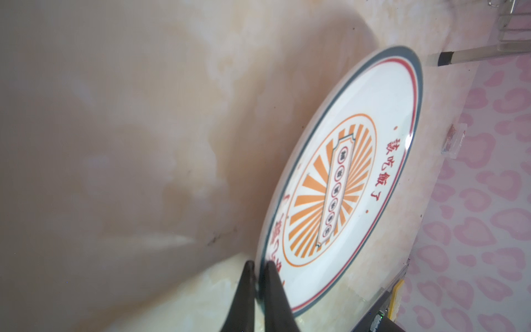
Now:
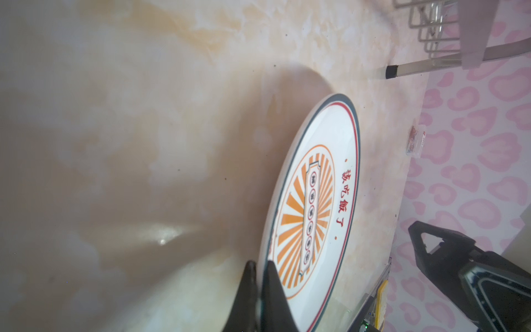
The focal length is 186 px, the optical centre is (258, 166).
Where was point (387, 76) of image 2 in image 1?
[439, 63]
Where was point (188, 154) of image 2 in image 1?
[284, 94]
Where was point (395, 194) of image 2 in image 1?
[424, 193]
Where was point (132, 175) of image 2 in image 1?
[248, 100]
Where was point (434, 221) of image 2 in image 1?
[462, 227]
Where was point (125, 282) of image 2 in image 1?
[228, 193]
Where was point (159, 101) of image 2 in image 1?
[274, 39]
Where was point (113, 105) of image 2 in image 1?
[248, 34]
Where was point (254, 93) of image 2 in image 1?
[335, 50]
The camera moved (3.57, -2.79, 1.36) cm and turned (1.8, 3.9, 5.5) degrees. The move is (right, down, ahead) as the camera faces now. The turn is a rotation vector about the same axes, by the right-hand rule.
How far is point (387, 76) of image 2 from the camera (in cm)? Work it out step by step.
Match in image 1: (439, 63)
Lens distortion: small, but non-square pixels can throw off triangulation
Estimated depth: about 25.9 cm
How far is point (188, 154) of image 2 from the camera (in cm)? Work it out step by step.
Match in image 1: (284, 94)
Lens distortion: small
With the camera's turn undone = (284, 94) rotated by (-1.8, -3.9, -5.5) degrees = (264, 100)
Disparity in x = 264 - 188 = 76 px
Pixels from centre = 264 - 258 = 6 px
Depth = (focal length * move right - pixels from centre * move ahead) / disparity = (186 * 3.57 - 6 * 1.36) / 76 = (664.02 - 8.16) / 76 = 655.86 / 76 = 8.6 cm
